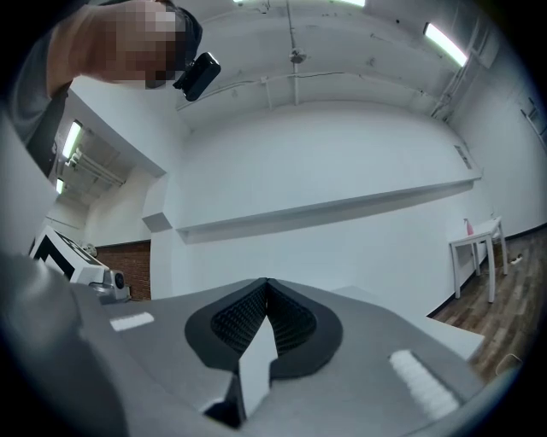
If I'm looking through this camera, how far away is point x=341, y=188? -> approx. 1035 mm
At what distance from the camera does point x=361, y=282 appear? -> approx. 908 mm
Estimate the camera's range to point x=271, y=178. -> approx. 1169 mm
How far off is point x=373, y=142 from point x=341, y=188? -> approx. 820 mm
From this vantage point, how far off is point x=375, y=245? -> approx. 974 mm
How much distance lies between point x=375, y=245 and point x=361, y=282, point to point? -> approx. 354 mm
